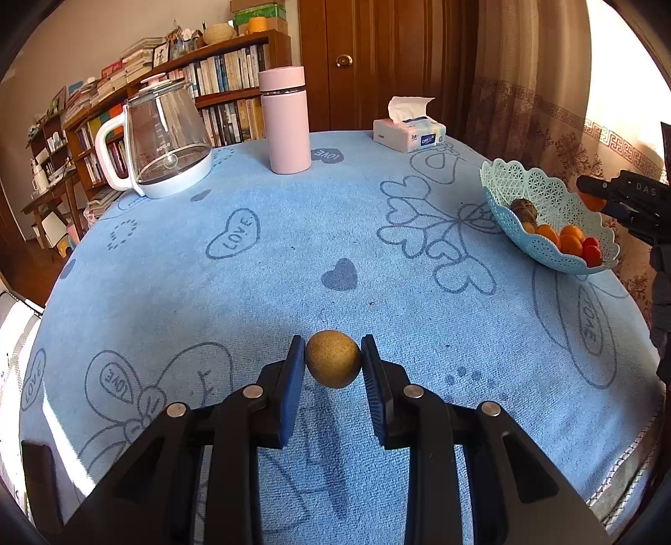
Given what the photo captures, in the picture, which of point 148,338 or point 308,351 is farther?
point 148,338

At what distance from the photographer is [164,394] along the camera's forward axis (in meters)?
0.138

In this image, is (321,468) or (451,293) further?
(451,293)

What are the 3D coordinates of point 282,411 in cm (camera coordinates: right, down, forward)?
(-1.6, 4.3, 7.2)

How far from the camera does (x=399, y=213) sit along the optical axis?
27.9cm

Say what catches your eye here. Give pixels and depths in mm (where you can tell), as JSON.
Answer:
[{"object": "round table", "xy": [294, 252], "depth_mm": 239}, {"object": "basket", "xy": [541, 189], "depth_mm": 281}, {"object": "brown kiwi", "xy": [332, 364], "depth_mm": 110}, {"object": "glass kettle", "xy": [164, 138]}, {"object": "pink flask", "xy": [285, 120], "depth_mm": 303}, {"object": "tissue box", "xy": [409, 134], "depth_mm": 393}]

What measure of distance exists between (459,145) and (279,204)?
1.438 feet

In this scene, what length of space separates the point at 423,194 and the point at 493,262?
0.441 ft

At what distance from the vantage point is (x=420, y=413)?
67mm

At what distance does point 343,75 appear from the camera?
935mm

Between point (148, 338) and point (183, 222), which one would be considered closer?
point (148, 338)

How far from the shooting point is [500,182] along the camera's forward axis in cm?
29.0

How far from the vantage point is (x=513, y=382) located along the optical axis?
13.9 cm

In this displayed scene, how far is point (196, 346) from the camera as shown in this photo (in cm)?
16.9

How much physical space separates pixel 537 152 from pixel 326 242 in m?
0.969

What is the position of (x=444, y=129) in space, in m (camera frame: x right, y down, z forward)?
(0.230, -0.304, 0.434)

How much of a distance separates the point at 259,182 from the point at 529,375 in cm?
38.0

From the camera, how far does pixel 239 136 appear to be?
1.033 metres
